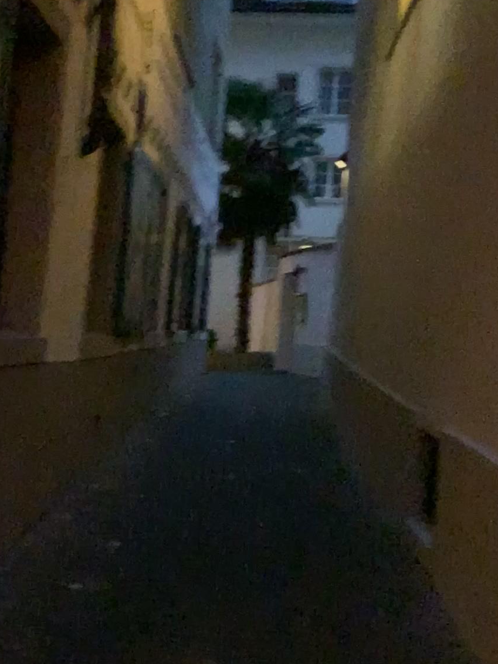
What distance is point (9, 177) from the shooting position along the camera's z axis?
450cm

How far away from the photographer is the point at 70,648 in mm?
3458

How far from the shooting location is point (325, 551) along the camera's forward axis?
493 cm

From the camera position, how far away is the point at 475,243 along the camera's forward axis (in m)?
4.26

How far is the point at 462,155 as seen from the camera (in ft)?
15.3

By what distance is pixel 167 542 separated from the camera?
4.92 metres

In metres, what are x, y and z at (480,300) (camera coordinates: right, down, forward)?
(1.01, -0.14, 4.11)

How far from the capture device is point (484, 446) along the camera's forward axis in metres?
3.80

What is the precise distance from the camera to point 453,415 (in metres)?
4.43

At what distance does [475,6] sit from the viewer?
4.61m

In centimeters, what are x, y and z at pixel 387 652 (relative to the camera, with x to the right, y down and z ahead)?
(53, 122, 355)

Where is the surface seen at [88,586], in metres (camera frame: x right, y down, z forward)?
(-0.72, 1.14, 4.12)
